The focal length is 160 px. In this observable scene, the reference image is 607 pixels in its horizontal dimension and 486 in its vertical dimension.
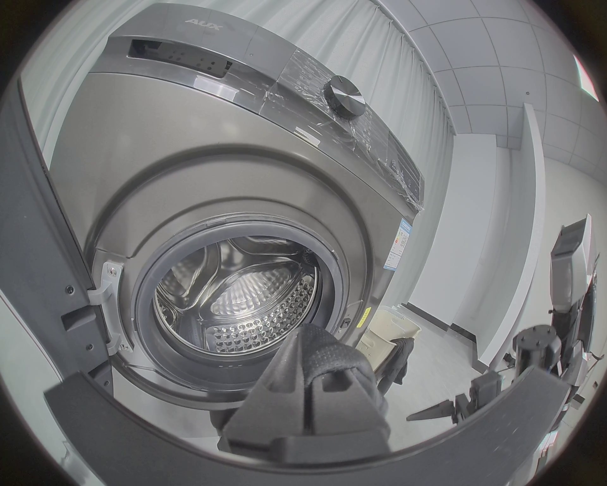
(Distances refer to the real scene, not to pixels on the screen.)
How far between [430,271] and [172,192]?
105.63 inches

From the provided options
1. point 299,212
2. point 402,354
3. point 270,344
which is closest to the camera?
point 299,212

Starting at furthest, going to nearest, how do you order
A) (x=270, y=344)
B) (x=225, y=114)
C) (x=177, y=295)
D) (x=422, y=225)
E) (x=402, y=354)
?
(x=422, y=225), (x=402, y=354), (x=177, y=295), (x=270, y=344), (x=225, y=114)

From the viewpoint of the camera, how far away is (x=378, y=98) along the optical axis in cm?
83.8

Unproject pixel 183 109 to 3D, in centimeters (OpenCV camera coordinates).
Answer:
(-10.9, -12.1, 10.2)

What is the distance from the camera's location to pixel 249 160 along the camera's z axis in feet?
0.511

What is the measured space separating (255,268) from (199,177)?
403mm

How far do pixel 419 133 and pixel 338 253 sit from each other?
68.82 inches

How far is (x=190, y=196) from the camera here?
0.140 metres

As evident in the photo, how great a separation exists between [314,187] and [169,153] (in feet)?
0.532

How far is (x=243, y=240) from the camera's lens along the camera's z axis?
17.96 inches

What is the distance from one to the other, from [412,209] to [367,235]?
0.517ft

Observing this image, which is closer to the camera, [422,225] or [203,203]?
[203,203]

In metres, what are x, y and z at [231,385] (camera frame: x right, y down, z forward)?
(-0.133, 0.267, 0.228)

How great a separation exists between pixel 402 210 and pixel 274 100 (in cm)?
29.8

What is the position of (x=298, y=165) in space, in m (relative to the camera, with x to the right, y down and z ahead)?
(-0.006, -0.089, 0.180)

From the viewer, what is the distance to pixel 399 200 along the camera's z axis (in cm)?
28.4

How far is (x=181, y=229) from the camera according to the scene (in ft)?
0.467

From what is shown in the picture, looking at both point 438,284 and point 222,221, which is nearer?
point 222,221

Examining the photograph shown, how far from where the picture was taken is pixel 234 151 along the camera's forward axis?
0.467ft

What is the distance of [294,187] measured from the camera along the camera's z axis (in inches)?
7.48

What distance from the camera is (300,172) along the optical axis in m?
0.186

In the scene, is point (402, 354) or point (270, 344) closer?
point (270, 344)
